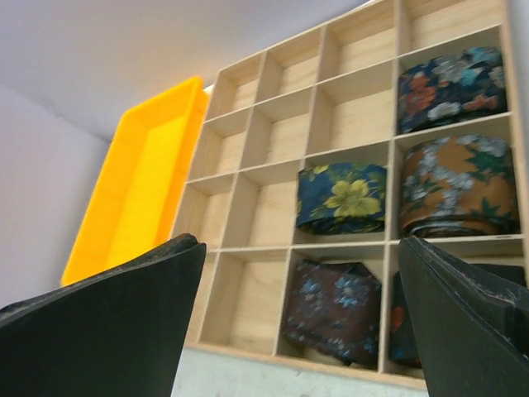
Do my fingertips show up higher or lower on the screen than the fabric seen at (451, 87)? Lower.
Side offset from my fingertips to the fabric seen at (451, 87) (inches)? Right: 5.5 in.
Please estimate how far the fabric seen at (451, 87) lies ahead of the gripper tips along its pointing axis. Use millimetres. 214 mm.
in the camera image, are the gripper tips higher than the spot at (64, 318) Yes.
